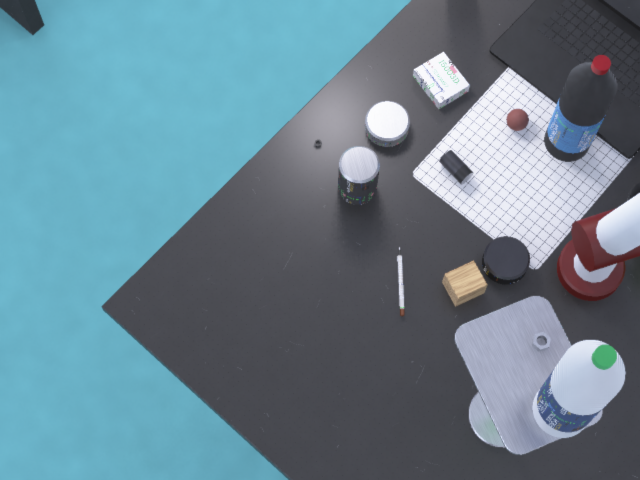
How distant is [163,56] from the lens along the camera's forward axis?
133.94 inches

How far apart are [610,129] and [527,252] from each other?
315 millimetres

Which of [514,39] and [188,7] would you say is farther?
[188,7]

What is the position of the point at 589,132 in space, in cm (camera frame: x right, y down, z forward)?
(48.9, -19.5, 229.5)

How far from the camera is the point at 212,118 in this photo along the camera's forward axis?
3338 millimetres

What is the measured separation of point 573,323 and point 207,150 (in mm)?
1316

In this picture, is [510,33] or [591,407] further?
[510,33]

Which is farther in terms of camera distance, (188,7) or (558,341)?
(188,7)

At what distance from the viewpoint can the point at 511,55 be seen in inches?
97.54

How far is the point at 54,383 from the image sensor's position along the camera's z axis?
10.117ft

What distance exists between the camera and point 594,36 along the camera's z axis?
2.494 meters

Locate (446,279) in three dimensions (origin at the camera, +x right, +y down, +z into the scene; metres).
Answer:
(0.228, 0.071, 2.284)

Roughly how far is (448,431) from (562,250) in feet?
1.296

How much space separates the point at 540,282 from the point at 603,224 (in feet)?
0.864

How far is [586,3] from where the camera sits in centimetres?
252.0

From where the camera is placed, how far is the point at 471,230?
2.361 metres

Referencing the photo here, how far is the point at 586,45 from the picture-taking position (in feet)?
8.158
